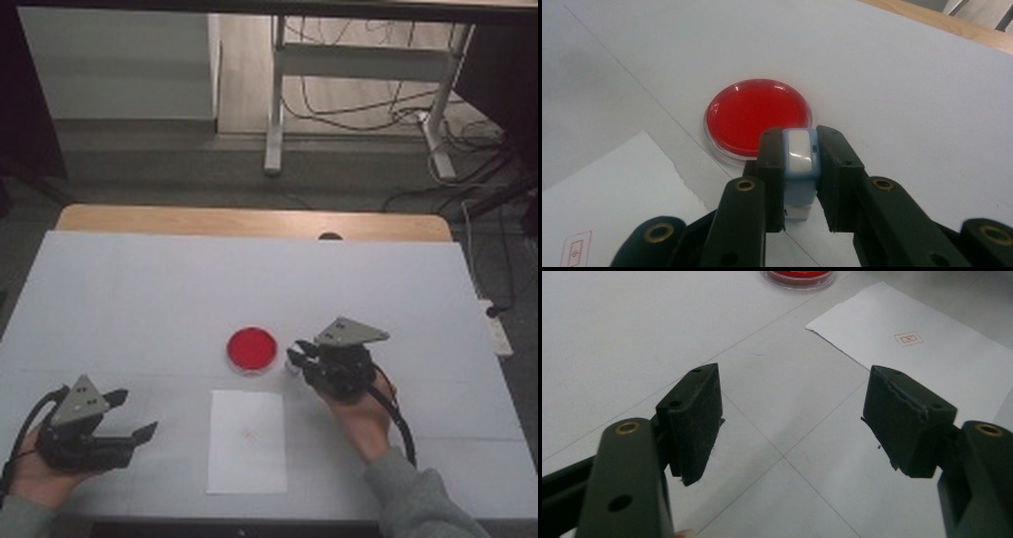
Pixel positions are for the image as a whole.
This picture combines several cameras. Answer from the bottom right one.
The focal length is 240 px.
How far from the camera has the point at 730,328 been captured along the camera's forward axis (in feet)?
0.663

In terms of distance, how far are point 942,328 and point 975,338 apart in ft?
0.092

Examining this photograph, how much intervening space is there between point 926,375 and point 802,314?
0.372ft

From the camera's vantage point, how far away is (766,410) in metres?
0.164

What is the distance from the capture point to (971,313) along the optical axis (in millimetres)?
225

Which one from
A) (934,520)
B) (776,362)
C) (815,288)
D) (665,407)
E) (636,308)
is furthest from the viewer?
(815,288)

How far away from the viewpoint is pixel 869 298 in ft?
0.755

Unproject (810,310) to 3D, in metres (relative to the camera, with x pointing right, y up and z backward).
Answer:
(0.029, 0.085, -0.218)

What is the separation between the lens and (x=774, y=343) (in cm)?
19.5

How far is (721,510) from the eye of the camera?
0.431 feet

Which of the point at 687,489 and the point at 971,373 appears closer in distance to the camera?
the point at 687,489

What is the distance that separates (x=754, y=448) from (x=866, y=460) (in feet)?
0.229

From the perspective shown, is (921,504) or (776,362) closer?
(921,504)

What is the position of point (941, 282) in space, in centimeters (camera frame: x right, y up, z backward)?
(17.0, 12.7, -24.8)

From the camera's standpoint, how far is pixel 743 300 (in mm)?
221

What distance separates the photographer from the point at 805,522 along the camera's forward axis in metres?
0.130
